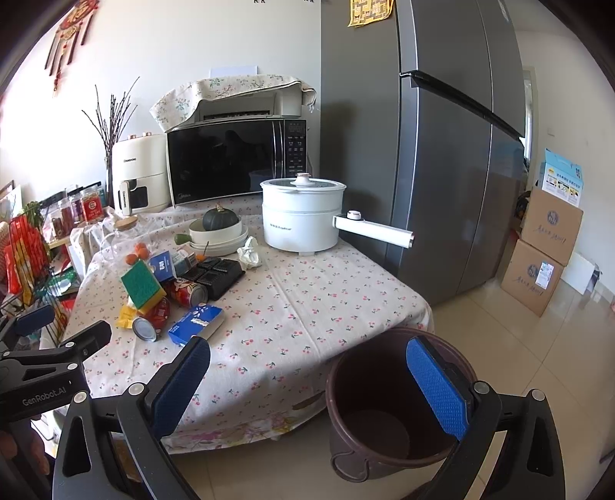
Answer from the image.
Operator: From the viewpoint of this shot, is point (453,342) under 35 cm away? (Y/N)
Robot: N
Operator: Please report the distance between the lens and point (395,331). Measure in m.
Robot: Roughly 0.406 m from the viewpoint.
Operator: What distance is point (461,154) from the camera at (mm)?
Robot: 549 mm or so.
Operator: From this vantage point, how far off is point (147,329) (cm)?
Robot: I'd estimate 32.2 cm.
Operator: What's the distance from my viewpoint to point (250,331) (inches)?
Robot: About 14.3 in.
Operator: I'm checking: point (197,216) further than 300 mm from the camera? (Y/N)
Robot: Y
